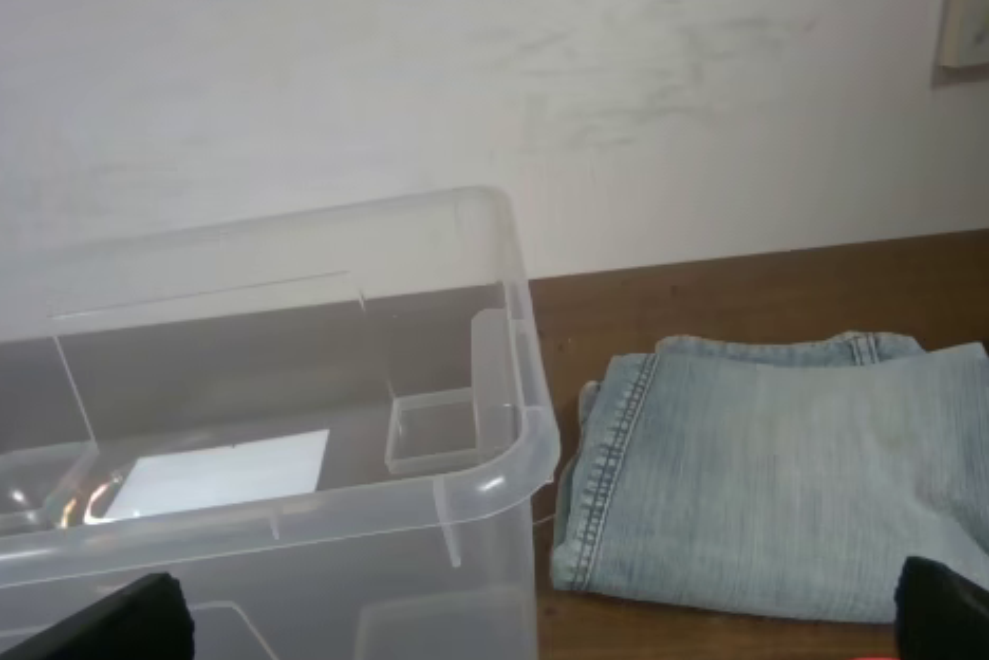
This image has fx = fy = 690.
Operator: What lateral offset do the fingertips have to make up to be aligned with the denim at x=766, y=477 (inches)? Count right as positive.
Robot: 4.4
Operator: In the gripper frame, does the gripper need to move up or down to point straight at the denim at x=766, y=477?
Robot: down
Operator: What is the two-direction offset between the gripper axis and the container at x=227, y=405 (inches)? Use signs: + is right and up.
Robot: (-7.8, -6.0)
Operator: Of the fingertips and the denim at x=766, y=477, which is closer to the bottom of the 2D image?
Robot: the fingertips
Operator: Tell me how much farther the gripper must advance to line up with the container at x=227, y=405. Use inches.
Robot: 13.3
